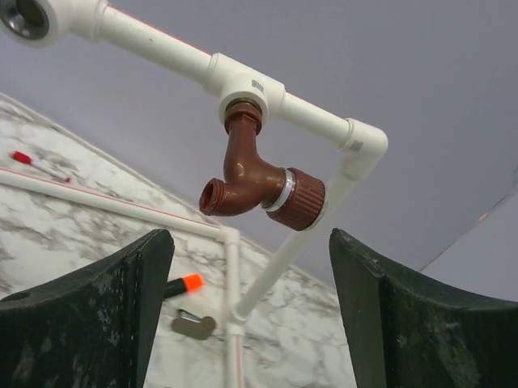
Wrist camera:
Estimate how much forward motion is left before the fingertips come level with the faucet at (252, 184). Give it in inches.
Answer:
1.6
